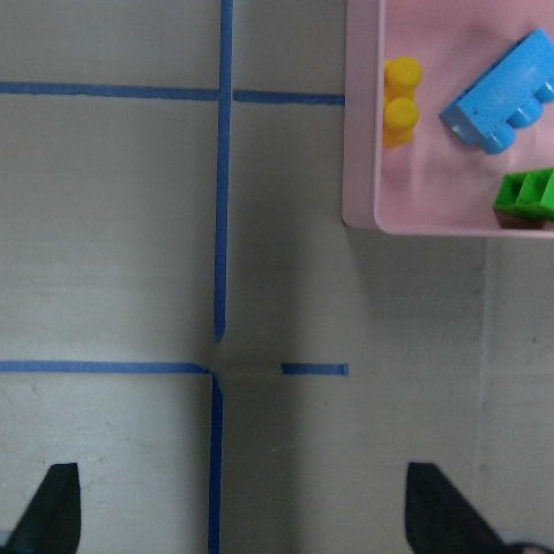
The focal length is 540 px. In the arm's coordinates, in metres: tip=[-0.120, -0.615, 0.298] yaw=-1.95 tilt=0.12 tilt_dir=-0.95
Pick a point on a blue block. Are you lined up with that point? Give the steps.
Blue block: at (503, 103)
Where the gripper would land: (200, 340)
Error right in the picture ≈ 0.245 m
Error up in the picture ≈ 0.190 m
Picture right, in the arm's axes = (cos(yaw), sin(yaw)) = (cos(-1.95), sin(-1.95)) = (-0.370, -0.929)
Picture up, in the arm's axes = (-sin(yaw), cos(yaw)) = (0.929, -0.370)
Move = error right × picture right + error up × picture up = 0.245 × (-0.370, -0.929) + 0.190 × (0.929, -0.370) = (0.086, -0.298) m
Goal = tip + move = (-0.120, -0.615) + (0.086, -0.298) = (-0.034, -0.913) m
Length of the move = √(0.086² + (-0.298)²) = 0.310 m
Lined up (within 0.02 m)? 0.310 ≥ 0.02, so no
